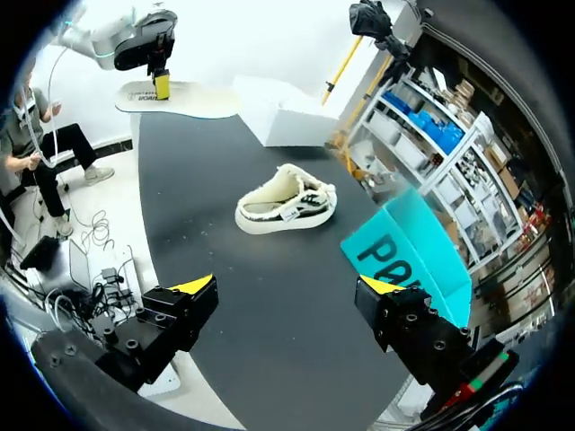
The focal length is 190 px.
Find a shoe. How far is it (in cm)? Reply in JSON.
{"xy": [294, 201], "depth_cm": 35.3}
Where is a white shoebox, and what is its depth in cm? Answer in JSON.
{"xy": [282, 116], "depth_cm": 51.4}
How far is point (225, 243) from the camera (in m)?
0.335
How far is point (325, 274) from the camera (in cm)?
38.1
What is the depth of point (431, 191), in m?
1.724
